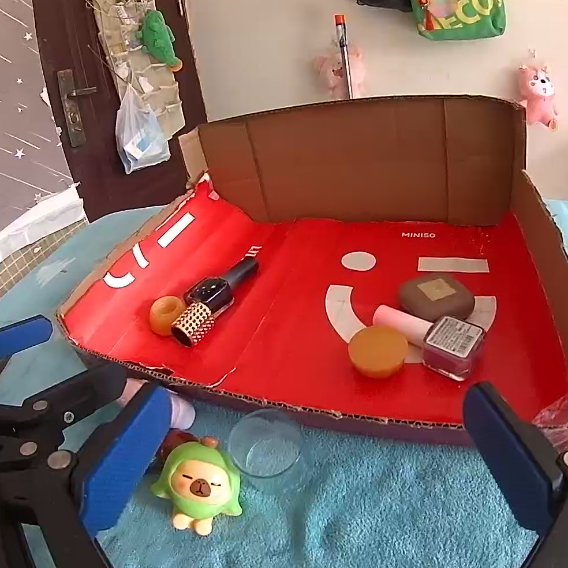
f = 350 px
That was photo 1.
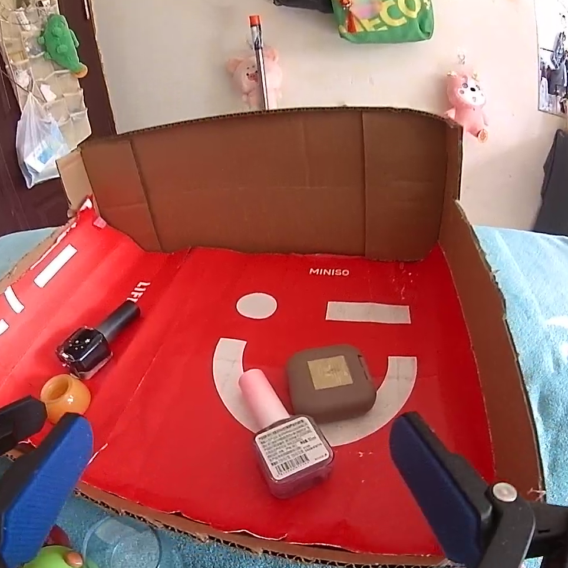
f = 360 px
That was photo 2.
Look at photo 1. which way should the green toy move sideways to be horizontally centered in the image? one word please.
right
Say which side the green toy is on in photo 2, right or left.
left
